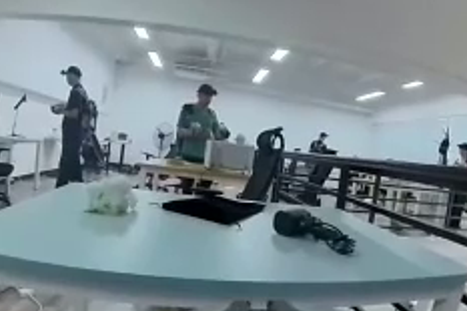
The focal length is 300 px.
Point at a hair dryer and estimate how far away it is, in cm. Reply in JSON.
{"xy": [301, 227], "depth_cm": 80.8}
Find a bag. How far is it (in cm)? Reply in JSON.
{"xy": [211, 209], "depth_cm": 96.6}
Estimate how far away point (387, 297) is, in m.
0.573
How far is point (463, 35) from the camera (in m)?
3.468
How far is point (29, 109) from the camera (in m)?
3.816
